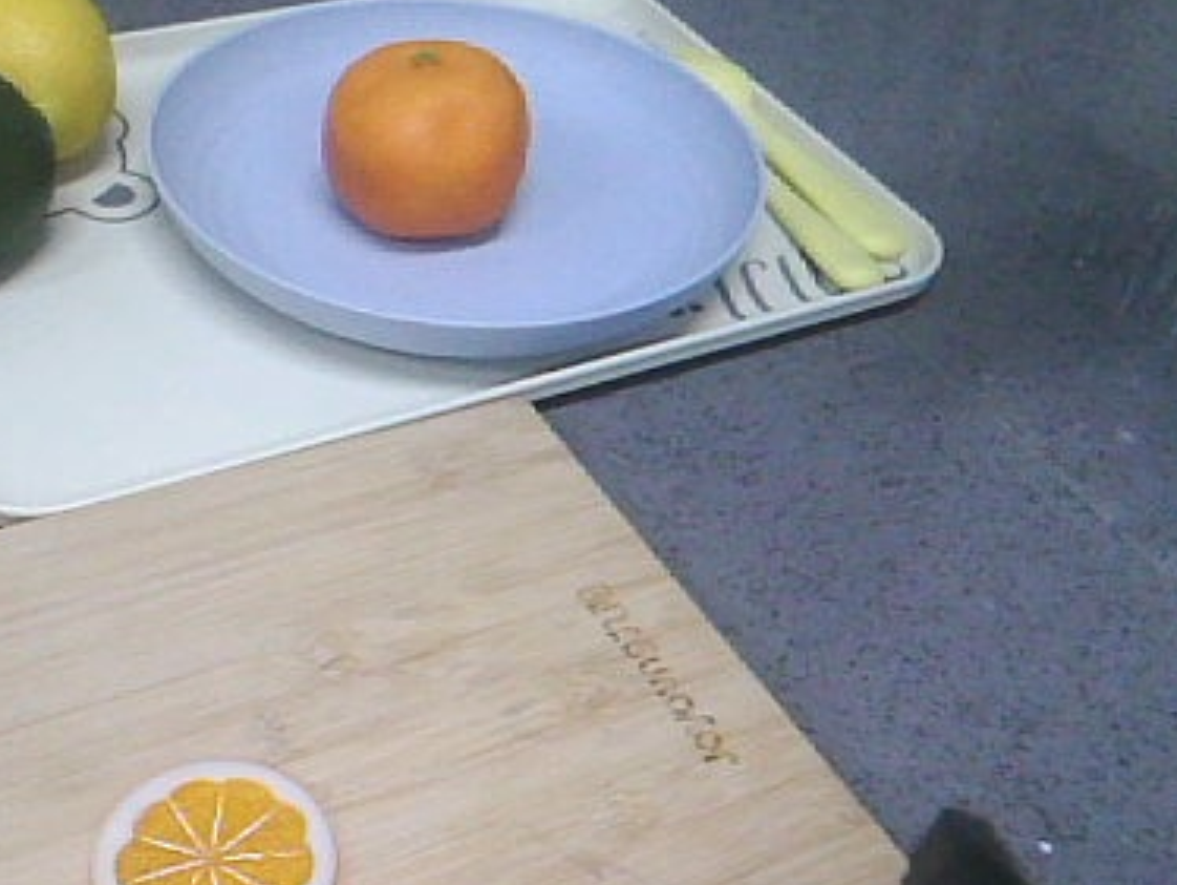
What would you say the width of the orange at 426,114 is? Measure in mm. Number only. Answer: 72
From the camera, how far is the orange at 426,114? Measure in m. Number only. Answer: 0.520
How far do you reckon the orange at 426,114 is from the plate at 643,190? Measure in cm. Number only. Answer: 12.0
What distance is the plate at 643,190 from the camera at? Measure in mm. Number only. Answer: 605
